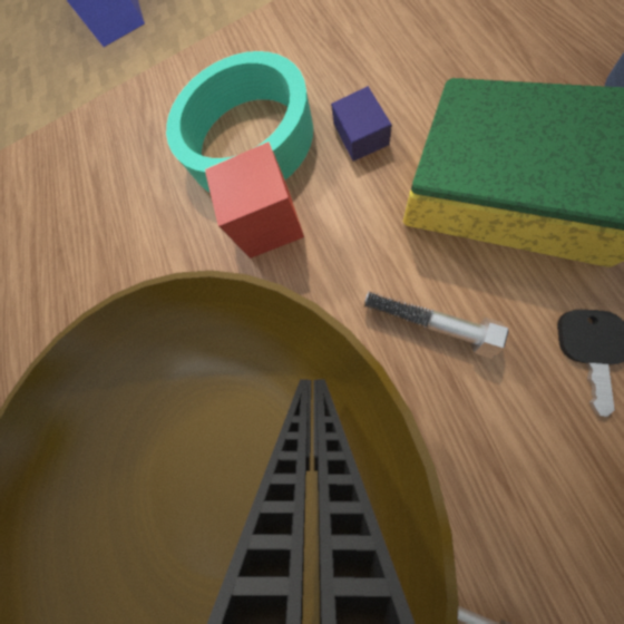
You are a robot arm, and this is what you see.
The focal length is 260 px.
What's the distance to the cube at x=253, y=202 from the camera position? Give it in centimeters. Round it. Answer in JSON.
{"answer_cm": 13}
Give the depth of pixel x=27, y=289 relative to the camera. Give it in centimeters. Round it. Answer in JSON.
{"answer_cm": 20}
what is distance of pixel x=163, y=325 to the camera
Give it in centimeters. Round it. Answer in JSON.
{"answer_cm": 13}
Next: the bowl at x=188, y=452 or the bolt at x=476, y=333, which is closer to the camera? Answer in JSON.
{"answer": "bolt"}
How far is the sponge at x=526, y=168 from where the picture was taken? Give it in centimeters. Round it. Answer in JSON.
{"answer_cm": 11}
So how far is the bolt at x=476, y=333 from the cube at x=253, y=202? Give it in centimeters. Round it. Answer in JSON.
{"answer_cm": 12}
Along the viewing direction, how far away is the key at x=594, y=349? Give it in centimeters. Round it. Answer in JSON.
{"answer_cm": 12}
